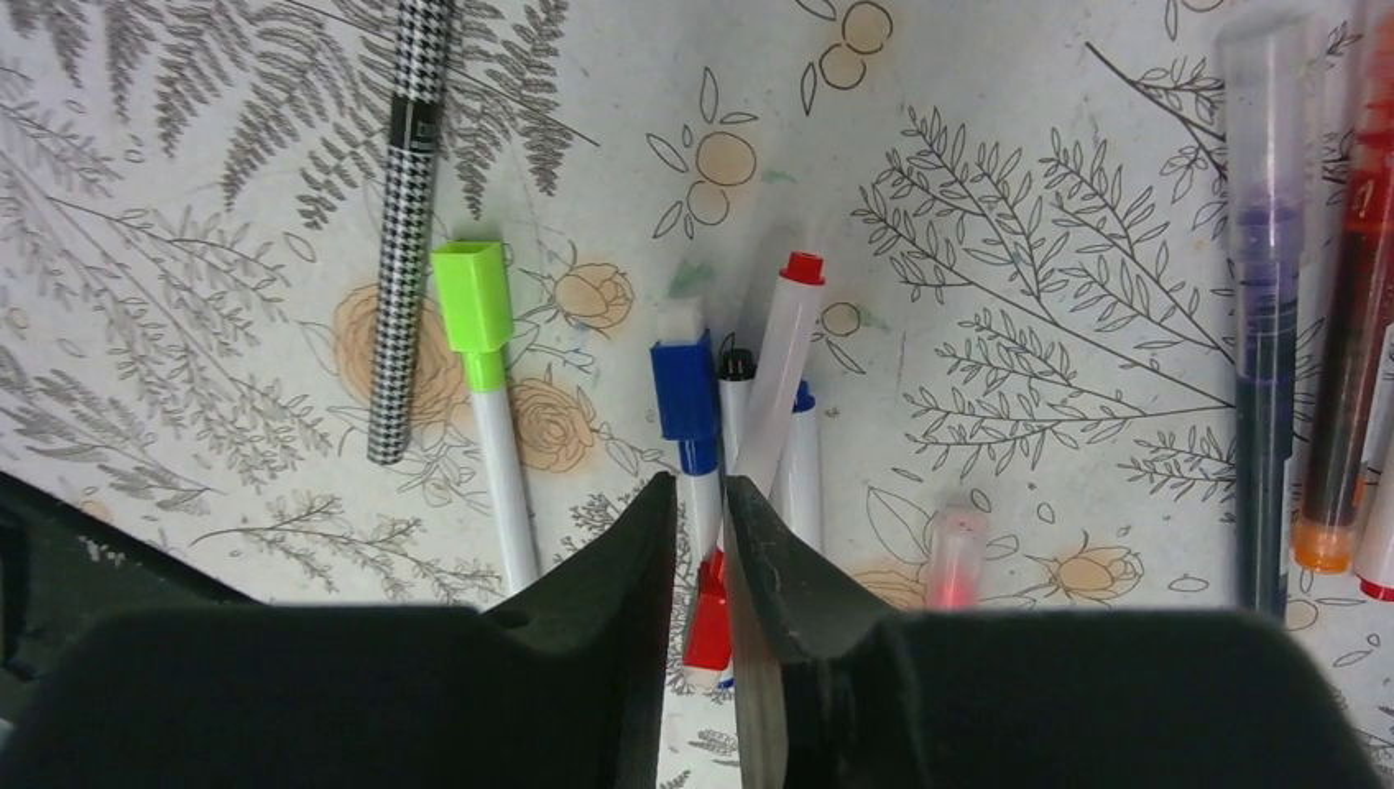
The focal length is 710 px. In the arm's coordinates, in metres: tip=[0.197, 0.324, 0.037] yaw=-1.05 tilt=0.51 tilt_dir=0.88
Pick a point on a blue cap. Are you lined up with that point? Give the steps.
Blue cap: at (684, 373)
Spot straight below the gripper: (716, 448)
Error right in the image ~ -0.007 m
Error up in the image ~ 0.019 m
Image right, in the arm's axes = (cos(yaw), sin(yaw)) = (cos(-1.05), sin(-1.05)) = (0.498, -0.867)
Image up, in the arm's axes = (-sin(yaw), cos(yaw)) = (0.867, 0.498)
Move = error right * image right + error up * image up = -0.007 * (0.498, -0.867) + 0.019 * (0.867, 0.498) = (0.013, 0.016) m
Goal = tip + move = (0.197, 0.324) + (0.013, 0.016) = (0.210, 0.340) m
Length of the move = sqrt(0.013**2 + 0.016**2) = 0.021 m
Lined up (within 0.02 m)? 0.021 >= 0.02, so no
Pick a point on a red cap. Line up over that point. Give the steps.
Red cap: at (801, 272)
Spot straight below the gripper: (716, 448)
Error right in the image ~ 0.018 m
Error up in the image ~ 0.043 m
Image right, in the arm's axes = (cos(yaw), sin(yaw)) = (cos(-1.05), sin(-1.05)) = (0.498, -0.867)
Image up, in the arm's axes = (-sin(yaw), cos(yaw)) = (0.867, 0.498)
Move = error right * image right + error up * image up = 0.018 * (0.498, -0.867) + 0.043 * (0.867, 0.498) = (0.046, 0.006) m
Goal = tip + move = (0.197, 0.324) + (0.046, 0.006) = (0.243, 0.330) m
Length of the move = sqrt(0.046**2 + 0.006**2) = 0.046 m
Lined up before the move (within 0.02 m)? 0.046 >= 0.02, so no
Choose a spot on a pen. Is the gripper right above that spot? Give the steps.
Pen: at (408, 214)
Spot straight below the gripper: (716, 448)
Error right in the image ~ -0.070 m
Error up in the image ~ 0.052 m
Image right, in the arm's axes = (cos(yaw), sin(yaw)) = (cos(-1.05), sin(-1.05)) = (0.498, -0.867)
Image up, in the arm's axes = (-sin(yaw), cos(yaw)) = (0.867, 0.498)
Move = error right * image right + error up * image up = -0.070 * (0.498, -0.867) + 0.052 * (0.867, 0.498) = (0.010, 0.087) m
Goal = tip + move = (0.197, 0.324) + (0.010, 0.087) = (0.207, 0.411) m
Length of the move = sqrt(0.010**2 + 0.087**2) = 0.088 m
Lined up (within 0.02 m)? 0.088 >= 0.02, so no
